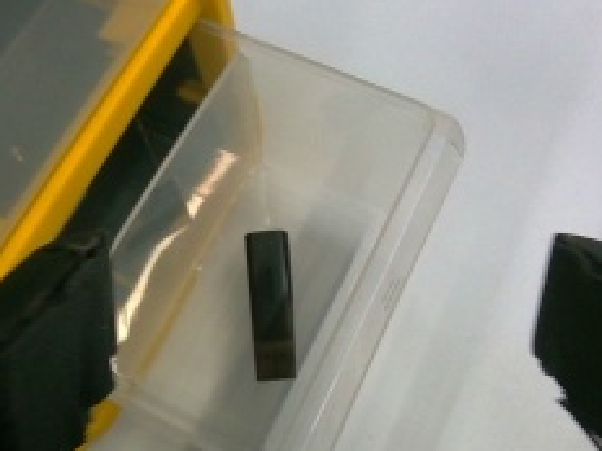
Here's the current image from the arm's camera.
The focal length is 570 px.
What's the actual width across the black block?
Something like 0.016 m.
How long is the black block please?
I'd say 0.059 m.
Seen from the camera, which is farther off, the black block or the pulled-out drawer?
Farther: the black block
